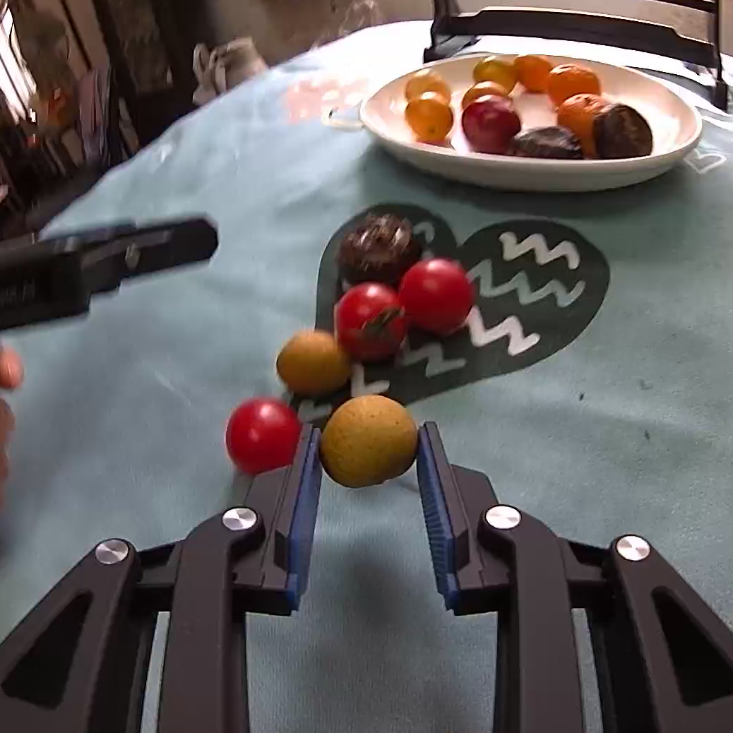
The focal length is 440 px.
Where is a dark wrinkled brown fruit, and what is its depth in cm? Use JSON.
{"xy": [379, 247], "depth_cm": 19.9}
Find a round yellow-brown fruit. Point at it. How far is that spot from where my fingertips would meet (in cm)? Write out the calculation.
Where the fingertips would meet: pixel (376, 446), depth ≈ 12.9 cm
Round yellow-brown fruit: pixel (368, 440), depth ≈ 11.0 cm
Forward = object depth - fingertip depth = 11.0 - 12.9 = -1.9 cm
Right of the fingertips ≈ -0.2 cm
Down from the fingertips ≈ -0.7 cm
Distance = sqrt(forward^2 + right^2 + down^2) = sqrt((-1.9)^2 + (-0.2)^2 + (-0.7)^2) = 2.0 cm
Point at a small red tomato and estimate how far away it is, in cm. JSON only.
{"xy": [263, 434], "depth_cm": 14.0}
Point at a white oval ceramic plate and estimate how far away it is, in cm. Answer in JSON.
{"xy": [527, 167], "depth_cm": 19.3}
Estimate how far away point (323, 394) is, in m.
0.169
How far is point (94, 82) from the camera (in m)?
1.420
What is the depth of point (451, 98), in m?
0.314
